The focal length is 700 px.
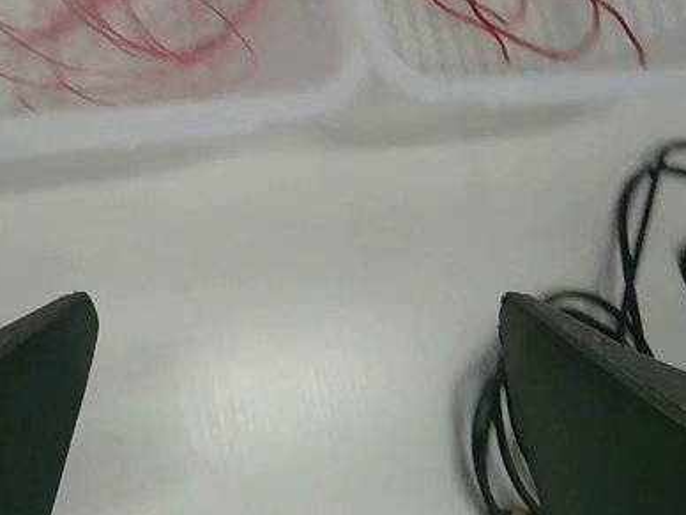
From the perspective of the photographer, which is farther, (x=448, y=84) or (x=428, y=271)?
(x=428, y=271)

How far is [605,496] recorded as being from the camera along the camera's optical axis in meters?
0.102

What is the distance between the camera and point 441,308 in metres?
0.437

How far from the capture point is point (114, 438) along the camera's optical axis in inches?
13.85

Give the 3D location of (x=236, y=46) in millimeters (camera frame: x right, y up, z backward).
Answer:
(-63, 123, -397)

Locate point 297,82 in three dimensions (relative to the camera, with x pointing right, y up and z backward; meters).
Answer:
(-0.022, 0.085, -0.333)

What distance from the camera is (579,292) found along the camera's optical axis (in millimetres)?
473

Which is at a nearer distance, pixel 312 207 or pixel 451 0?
pixel 312 207

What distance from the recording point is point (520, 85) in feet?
1.168

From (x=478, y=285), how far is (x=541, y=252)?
5.7 centimetres

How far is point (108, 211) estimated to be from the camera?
37.1 centimetres

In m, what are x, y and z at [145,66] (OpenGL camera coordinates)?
(-0.112, 0.109, -0.384)

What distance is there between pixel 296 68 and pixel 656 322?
0.319 m

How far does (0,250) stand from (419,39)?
290 millimetres

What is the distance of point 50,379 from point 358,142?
13.15 inches

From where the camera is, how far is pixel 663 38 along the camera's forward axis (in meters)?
0.458

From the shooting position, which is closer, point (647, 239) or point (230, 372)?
point (230, 372)

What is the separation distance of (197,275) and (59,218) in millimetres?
80

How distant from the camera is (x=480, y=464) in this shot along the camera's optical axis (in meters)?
0.415

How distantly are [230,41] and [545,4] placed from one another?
24.3cm

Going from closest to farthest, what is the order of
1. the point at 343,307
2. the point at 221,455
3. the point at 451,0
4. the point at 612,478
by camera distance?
the point at 612,478
the point at 221,455
the point at 343,307
the point at 451,0

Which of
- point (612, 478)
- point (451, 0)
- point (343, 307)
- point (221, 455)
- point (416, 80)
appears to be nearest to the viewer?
point (612, 478)

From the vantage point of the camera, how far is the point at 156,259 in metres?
0.376
